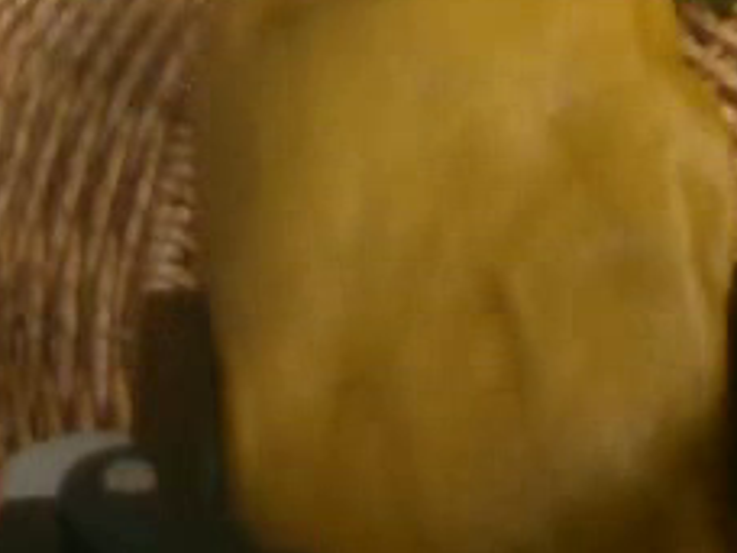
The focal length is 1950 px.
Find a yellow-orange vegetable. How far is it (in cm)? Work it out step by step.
Location: (480, 282)
Edges: (211, 314), (733, 276)
Size in pixels = √((733 − 211)² + (314 − 276)²) = 523 px
Real size ≈ 4.6 cm
Depth = focal length × real size ÷ size in pixels = 1950 × 4.6 ÷ 523 = 17.2 cm
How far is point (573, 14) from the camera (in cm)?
18.1
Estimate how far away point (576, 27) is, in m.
0.18
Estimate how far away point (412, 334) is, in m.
0.17
